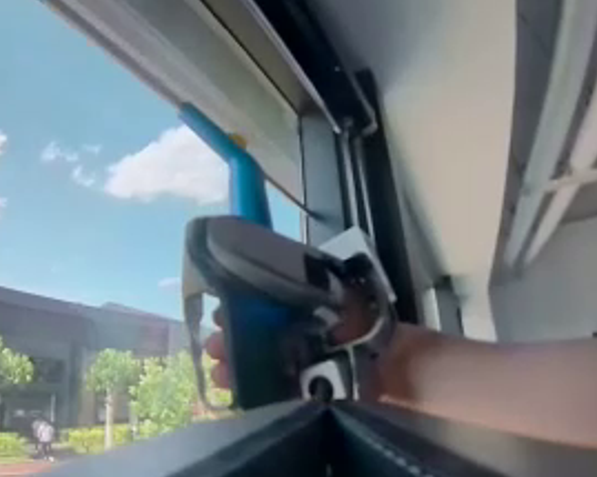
[request] How far off is the blue handle @ (247,191) from whoever took this picture? Answer in a sentence.
[reply] The blue handle @ (247,191) lies at roughly 9.3 in from the camera.
[request] How far from the camera would you say the point at (234,251) is? Answer in a sentence.
[reply] The picture puts the point at (234,251) at a depth of 6.5 in.
[request] The blue handle @ (247,191) to the point at (205,340), how far? Answer in a sentence.
[reply] The 3D distance between the blue handle @ (247,191) and the point at (205,340) comes to 4.2 in.
[request] What distance separates the point at (205,340) from the camera? Answer in a sentence.
[reply] The picture puts the point at (205,340) at a depth of 7.6 in.
[request] i need the depth for the point at (453,200)
Answer in a sentence.
[reply] The point at (453,200) lies at roughly 38.8 in from the camera.
[request] What's farther from the viewpoint: the point at (425,96) or the point at (298,116)? Answer in a sentence.
[reply] Between the point at (425,96) and the point at (298,116), the greater distance from the camera belongs to the point at (425,96).
[request] How far into the scene is the point at (451,222), counting from the camera? Answer in a sentence.
[reply] Measured from the camera, the point at (451,222) is 45.6 in away.
